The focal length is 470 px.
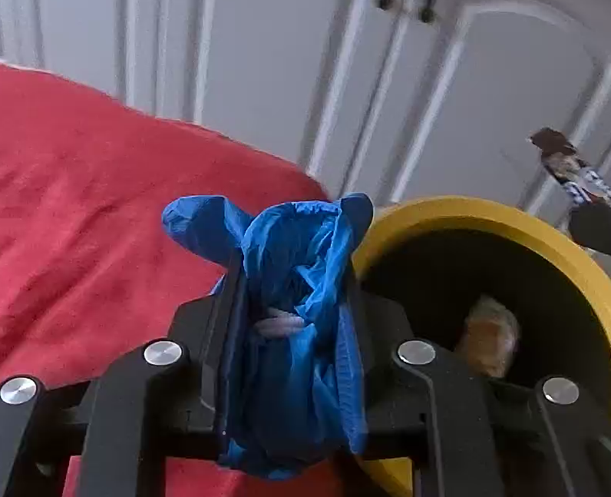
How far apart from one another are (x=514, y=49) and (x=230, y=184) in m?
0.53

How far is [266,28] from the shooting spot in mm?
690

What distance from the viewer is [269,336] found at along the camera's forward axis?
0.11 meters

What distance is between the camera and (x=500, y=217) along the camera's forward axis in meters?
0.40

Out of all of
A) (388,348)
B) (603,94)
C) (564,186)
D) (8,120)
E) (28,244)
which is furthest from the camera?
(603,94)

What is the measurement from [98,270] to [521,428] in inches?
7.76

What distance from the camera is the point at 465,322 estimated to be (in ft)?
1.40

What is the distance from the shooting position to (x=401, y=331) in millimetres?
96

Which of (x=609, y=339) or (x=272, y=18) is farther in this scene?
(x=272, y=18)

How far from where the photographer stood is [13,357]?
0.17 m

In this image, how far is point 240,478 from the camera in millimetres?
173

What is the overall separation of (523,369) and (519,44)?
17.42 inches

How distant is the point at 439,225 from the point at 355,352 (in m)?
0.32

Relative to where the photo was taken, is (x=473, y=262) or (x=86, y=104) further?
(x=473, y=262)

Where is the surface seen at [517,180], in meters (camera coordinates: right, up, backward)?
(0.363, 0.102, -0.745)

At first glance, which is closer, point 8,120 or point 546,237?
point 8,120

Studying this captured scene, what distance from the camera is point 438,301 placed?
448mm

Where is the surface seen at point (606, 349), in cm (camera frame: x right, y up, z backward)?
(25.7, -10.0, -34.4)

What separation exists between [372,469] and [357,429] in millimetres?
199

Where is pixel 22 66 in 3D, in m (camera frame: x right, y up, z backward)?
(-0.681, 0.407, -0.923)

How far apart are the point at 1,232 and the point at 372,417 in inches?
8.77

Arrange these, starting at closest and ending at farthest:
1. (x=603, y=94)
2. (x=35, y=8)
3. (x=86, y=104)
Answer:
1. (x=86, y=104)
2. (x=603, y=94)
3. (x=35, y=8)

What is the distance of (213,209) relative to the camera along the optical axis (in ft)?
0.41
